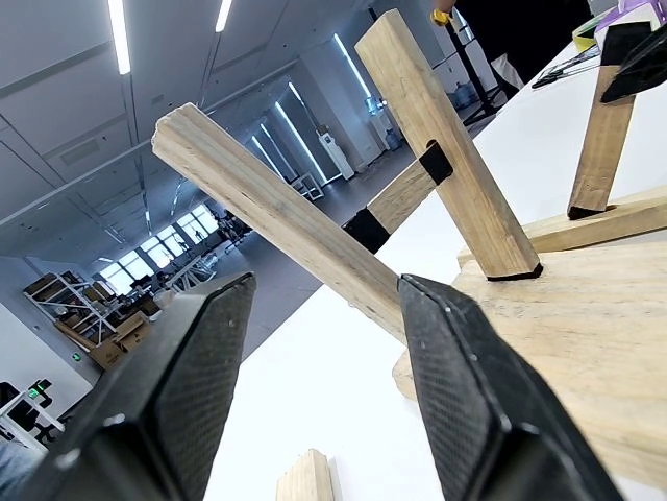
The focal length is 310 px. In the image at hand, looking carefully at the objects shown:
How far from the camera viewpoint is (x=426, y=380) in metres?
0.078

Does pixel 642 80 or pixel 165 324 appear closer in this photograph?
pixel 165 324

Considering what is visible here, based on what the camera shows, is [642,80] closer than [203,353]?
No

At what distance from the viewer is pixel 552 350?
17.6 cm

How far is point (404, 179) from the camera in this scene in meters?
0.210

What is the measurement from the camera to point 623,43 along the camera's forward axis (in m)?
0.206

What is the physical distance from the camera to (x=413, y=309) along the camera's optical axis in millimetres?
87

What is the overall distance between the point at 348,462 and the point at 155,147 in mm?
228

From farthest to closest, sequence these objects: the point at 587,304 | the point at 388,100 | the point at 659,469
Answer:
the point at 388,100, the point at 587,304, the point at 659,469

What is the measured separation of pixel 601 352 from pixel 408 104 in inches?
7.74

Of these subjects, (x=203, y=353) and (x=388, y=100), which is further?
(x=388, y=100)

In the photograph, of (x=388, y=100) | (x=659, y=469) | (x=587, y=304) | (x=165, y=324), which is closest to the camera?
(x=165, y=324)

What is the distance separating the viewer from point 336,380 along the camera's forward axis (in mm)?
306

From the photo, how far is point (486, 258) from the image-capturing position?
248mm

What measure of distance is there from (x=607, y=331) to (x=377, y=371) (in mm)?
168

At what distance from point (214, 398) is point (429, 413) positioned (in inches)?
2.02

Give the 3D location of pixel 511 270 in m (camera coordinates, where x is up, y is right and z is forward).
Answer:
(-0.003, 0.135, 0.240)

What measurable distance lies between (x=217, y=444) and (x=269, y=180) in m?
0.115

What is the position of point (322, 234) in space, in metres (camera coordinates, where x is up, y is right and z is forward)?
(0.017, -0.005, 0.160)

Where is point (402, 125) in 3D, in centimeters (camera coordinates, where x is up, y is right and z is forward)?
(11.0, 5.4, 24.6)

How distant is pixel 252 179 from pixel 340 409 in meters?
0.208

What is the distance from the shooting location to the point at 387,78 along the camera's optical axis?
23.4cm

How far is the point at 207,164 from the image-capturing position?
14.6cm
